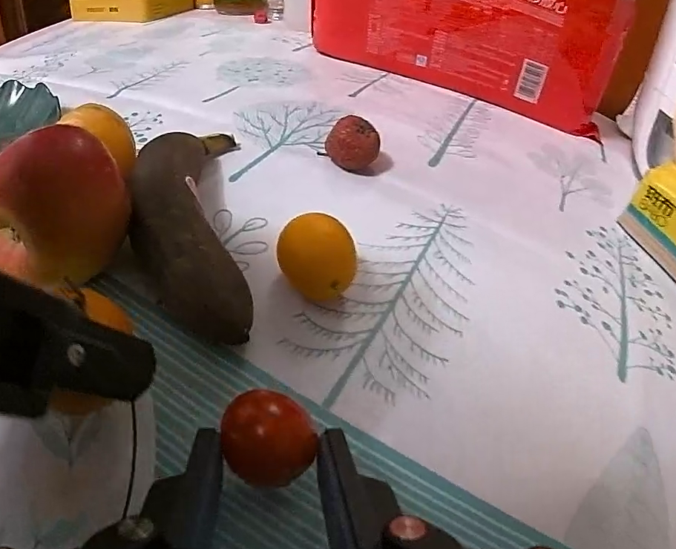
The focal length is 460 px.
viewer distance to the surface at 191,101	31.3 cm
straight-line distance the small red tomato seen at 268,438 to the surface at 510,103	38.1 cm
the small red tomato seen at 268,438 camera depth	11.1 cm
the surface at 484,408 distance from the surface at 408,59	33.5 cm
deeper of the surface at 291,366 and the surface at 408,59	The surface at 408,59
